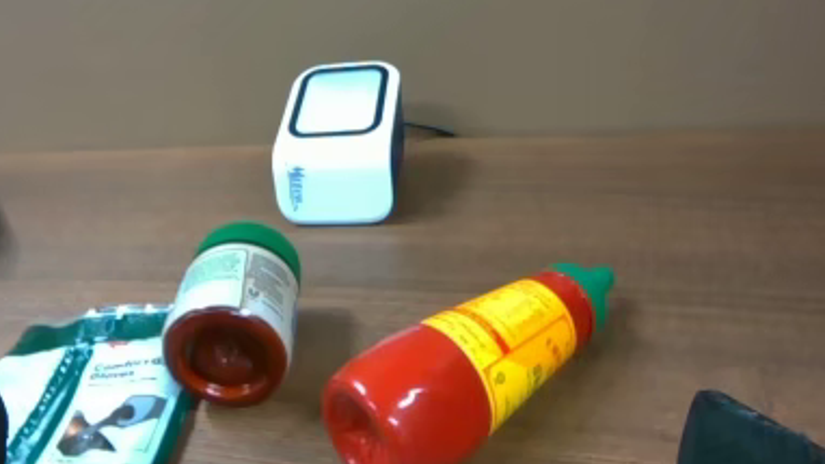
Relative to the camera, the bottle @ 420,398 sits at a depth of 0.276 m.
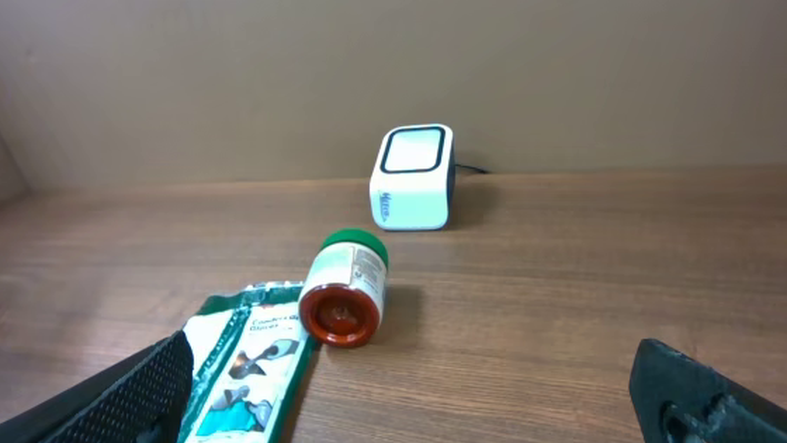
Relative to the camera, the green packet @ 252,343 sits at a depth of 0.360 m.
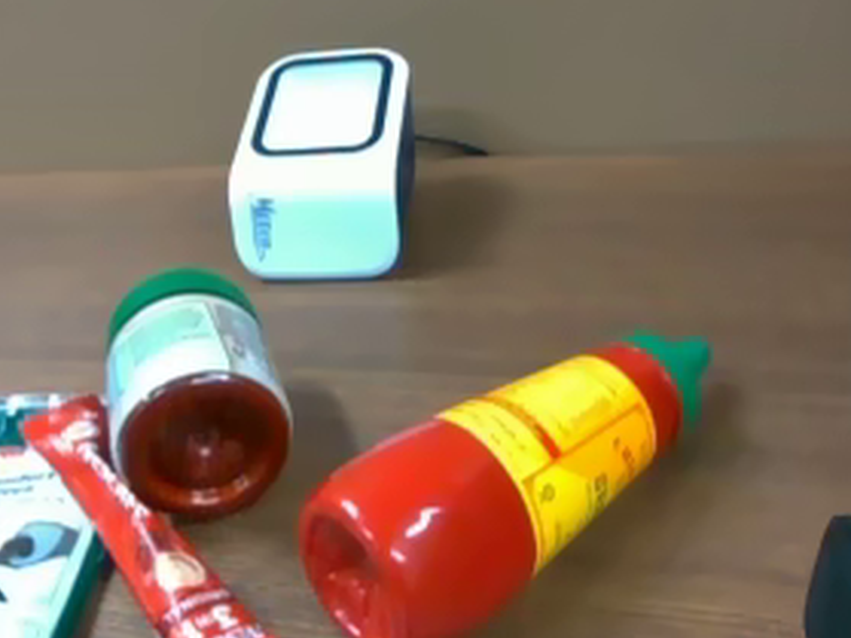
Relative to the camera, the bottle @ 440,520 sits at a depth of 0.278 m.
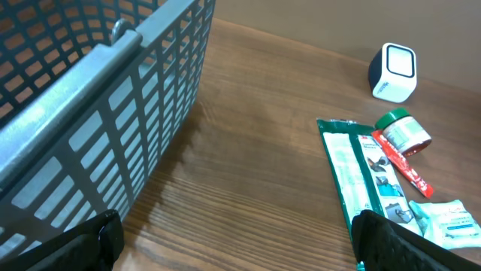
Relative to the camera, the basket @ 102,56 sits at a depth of 0.137 m.
